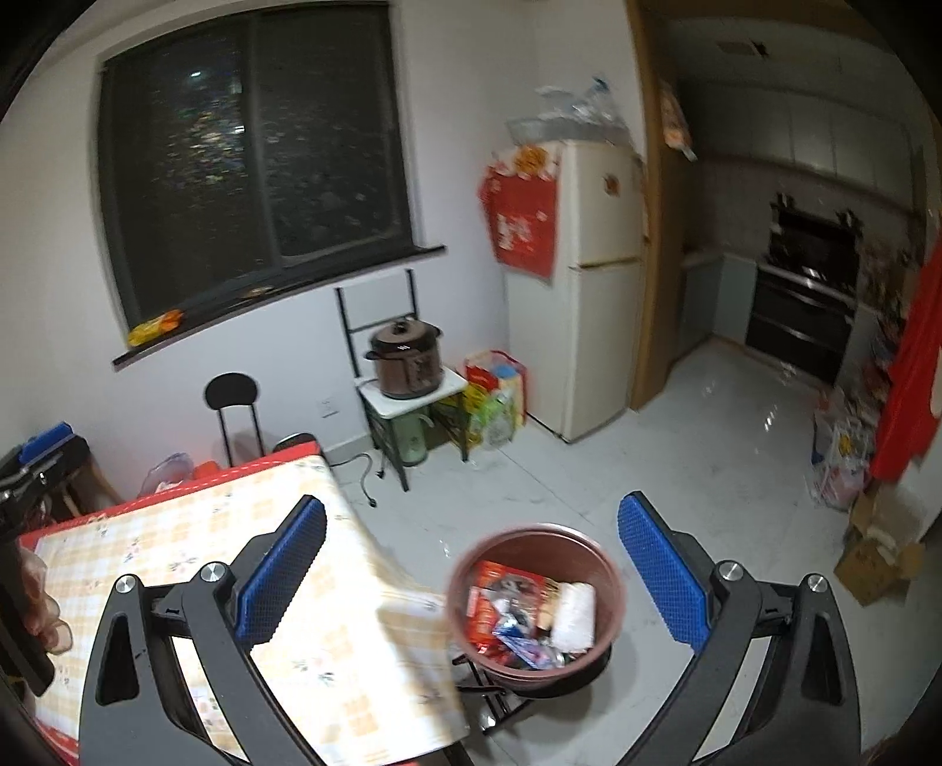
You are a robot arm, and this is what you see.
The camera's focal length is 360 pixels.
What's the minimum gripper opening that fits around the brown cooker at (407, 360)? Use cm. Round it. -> approx. 28 centimeters
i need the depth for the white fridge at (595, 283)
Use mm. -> approx. 1369 millimeters
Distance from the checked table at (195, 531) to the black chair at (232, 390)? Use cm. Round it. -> approx. 64 centimeters
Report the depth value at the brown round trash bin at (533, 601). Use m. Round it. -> approx. 0.51 meters
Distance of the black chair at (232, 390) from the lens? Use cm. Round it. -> approx. 103 centimeters
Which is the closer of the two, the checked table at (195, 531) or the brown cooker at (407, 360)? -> the checked table
